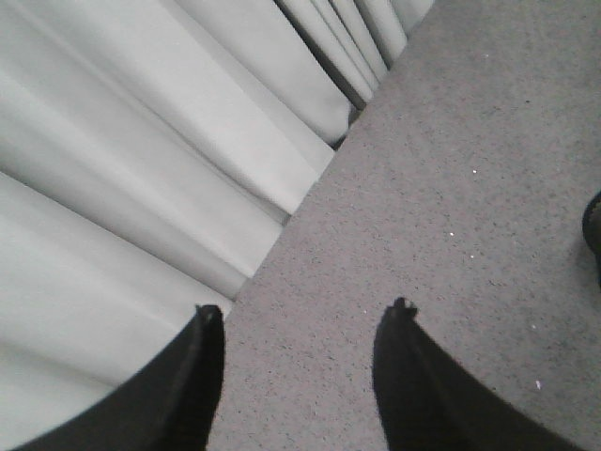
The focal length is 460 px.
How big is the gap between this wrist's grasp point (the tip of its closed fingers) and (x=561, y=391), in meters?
0.38

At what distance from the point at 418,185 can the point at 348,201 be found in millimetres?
100

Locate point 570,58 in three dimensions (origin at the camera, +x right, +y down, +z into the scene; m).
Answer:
(0.350, -0.192, 0.607)

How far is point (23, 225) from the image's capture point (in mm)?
430

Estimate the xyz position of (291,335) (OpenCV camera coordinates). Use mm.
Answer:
(-12, 159, 572)

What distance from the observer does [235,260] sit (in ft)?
2.08

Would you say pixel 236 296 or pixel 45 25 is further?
pixel 236 296

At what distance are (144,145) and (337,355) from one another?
0.32m

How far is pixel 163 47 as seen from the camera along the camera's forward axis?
50.8 centimetres

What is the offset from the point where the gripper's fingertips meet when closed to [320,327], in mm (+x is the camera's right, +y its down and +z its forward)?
(24, 112, 442)

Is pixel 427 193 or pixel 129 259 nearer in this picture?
pixel 129 259

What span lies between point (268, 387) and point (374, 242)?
0.22 metres

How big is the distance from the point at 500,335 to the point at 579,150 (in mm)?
234

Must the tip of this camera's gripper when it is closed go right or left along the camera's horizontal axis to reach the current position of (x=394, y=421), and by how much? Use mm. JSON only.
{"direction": "right", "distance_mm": 20}

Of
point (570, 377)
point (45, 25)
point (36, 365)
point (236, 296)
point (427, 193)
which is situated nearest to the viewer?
point (570, 377)

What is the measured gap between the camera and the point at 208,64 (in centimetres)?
53.8

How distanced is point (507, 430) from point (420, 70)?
748mm

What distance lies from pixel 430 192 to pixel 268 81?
272mm

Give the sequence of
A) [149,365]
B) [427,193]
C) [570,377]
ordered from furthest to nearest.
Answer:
1. [427,193]
2. [570,377]
3. [149,365]

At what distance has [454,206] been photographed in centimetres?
56.4

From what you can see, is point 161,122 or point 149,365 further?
point 161,122

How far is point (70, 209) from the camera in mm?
492

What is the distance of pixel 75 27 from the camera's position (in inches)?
18.32

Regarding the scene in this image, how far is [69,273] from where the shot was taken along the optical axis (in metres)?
0.47

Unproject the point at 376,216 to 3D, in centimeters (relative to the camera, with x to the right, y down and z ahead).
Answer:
(10.0, 1.3, 61.6)

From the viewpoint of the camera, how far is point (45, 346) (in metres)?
0.51

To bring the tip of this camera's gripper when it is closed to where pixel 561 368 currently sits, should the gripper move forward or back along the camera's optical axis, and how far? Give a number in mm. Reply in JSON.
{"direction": "forward", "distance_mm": 290}
